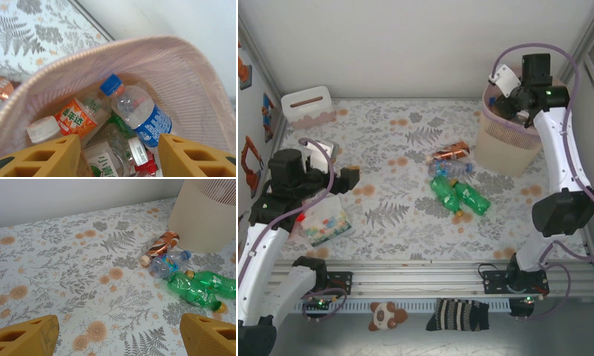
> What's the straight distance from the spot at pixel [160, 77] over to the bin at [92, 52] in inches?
~6.2in.
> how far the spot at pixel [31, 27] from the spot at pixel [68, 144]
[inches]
~16.0in.
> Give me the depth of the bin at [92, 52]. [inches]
~4.3in.
